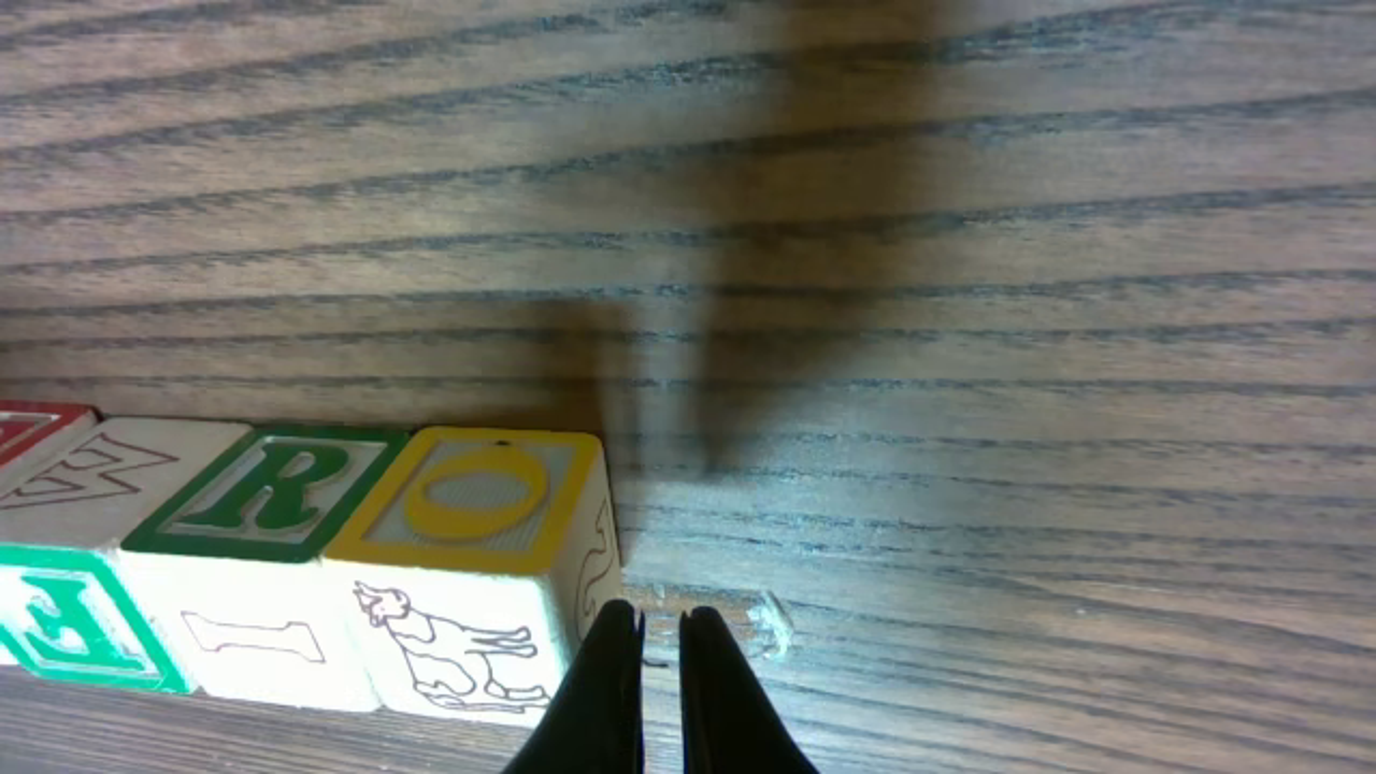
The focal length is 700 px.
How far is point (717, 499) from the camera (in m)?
0.110
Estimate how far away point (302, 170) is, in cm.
9.2
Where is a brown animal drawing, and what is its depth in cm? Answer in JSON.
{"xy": [452, 648], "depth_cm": 9.1}
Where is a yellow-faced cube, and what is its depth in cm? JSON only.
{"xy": [469, 555], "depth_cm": 8.7}
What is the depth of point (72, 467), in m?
0.108
